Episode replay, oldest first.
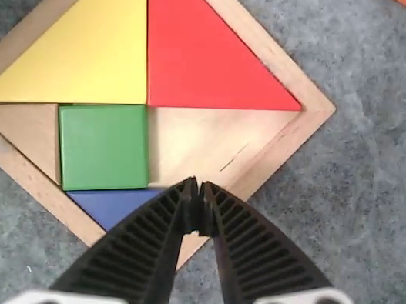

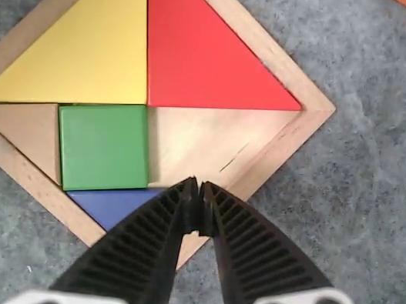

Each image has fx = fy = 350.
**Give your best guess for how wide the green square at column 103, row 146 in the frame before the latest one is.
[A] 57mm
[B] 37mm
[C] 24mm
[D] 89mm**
B

